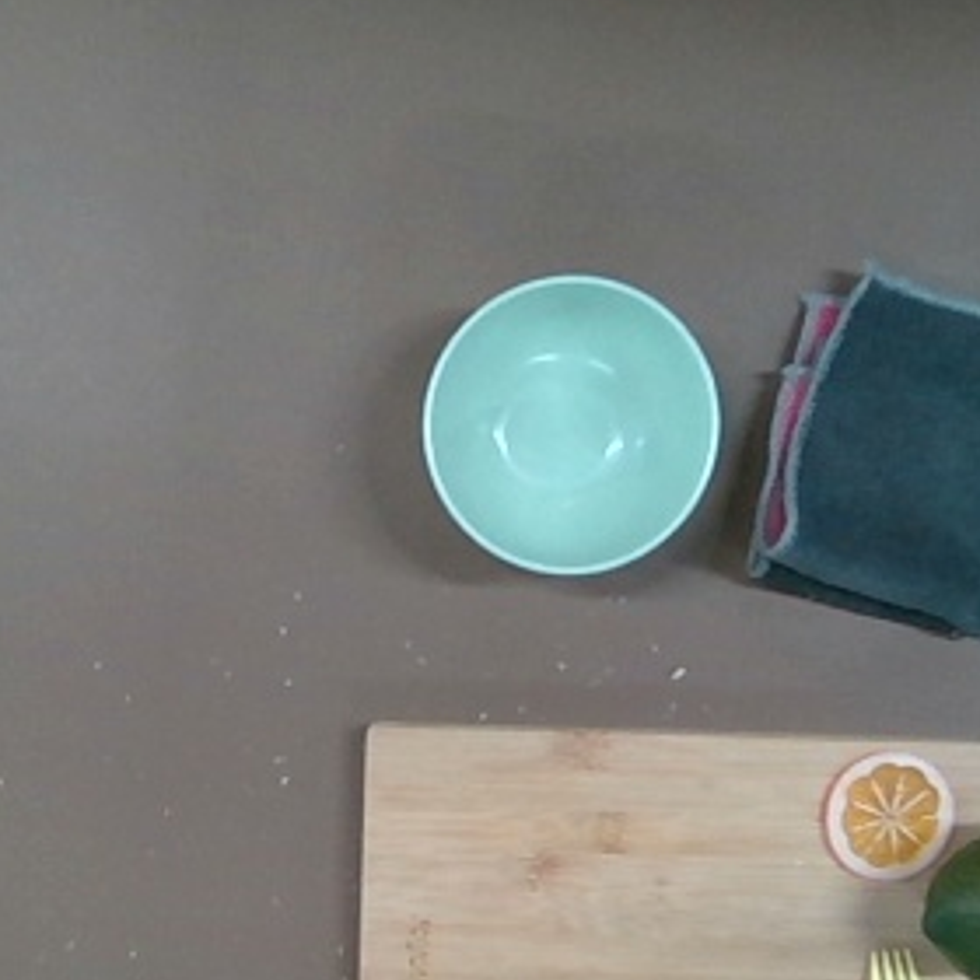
(1) Which is longer in reality, the pale green bowl at (x=572, y=435) or the slice?
A: the pale green bowl B: the slice
Solution: A
(2) Across the image, toward the slice, which way does the pale green bowl at (x=572, y=435) need to go? Left or right?
A: left B: right
Solution: B
(3) To get to the pale green bowl at (x=572, y=435), what vertical direction in the photo does the bamboo cutting board at (x=617, y=936) need to move in?
A: down B: up
Solution: B
